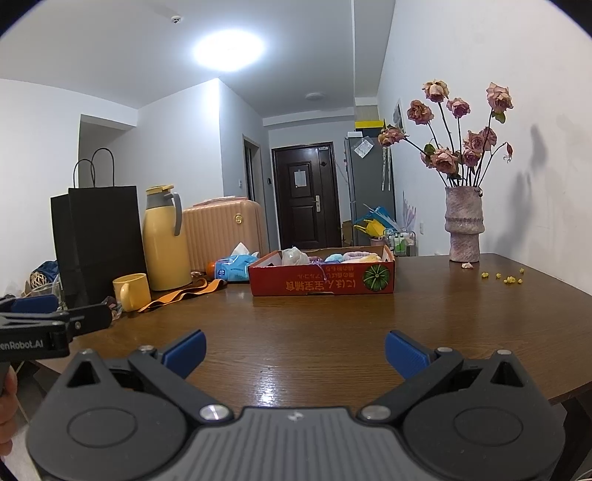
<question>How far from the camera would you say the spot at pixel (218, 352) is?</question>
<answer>37.6 centimetres</answer>
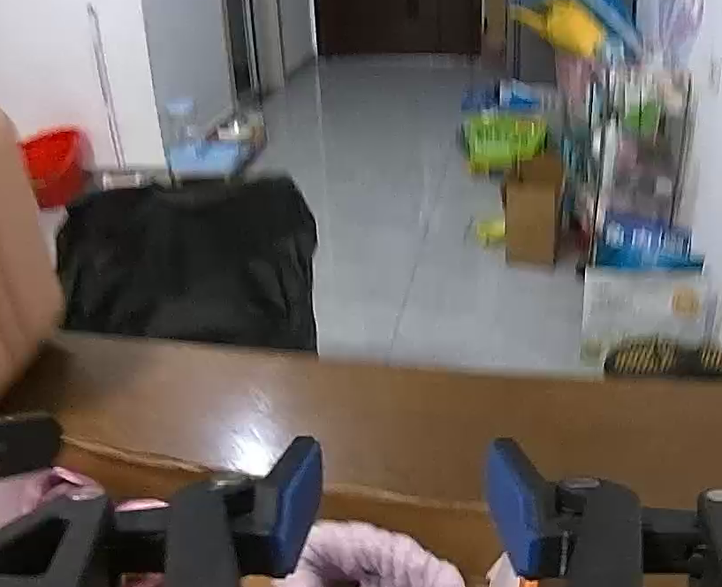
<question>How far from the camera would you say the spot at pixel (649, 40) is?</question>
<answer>204.9 centimetres</answer>
